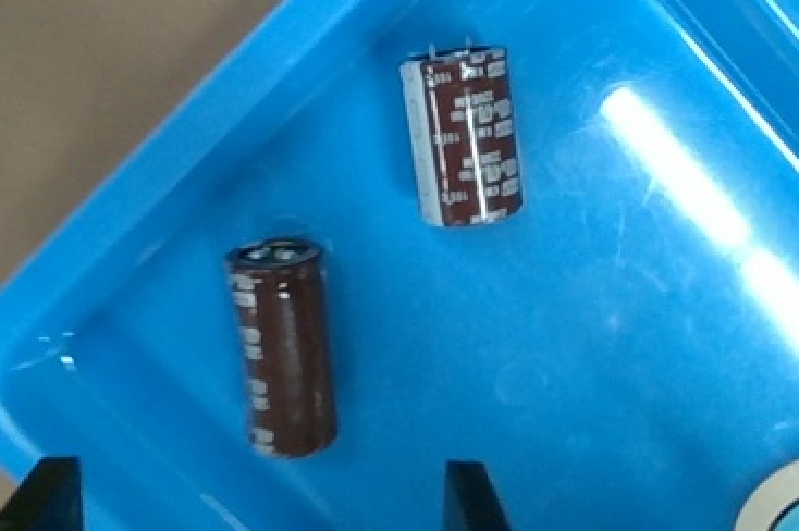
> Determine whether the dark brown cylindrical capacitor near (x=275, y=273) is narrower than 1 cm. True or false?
False.
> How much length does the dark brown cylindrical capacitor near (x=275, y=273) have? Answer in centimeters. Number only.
6.5
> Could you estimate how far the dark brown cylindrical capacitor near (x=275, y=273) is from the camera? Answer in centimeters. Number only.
23.8
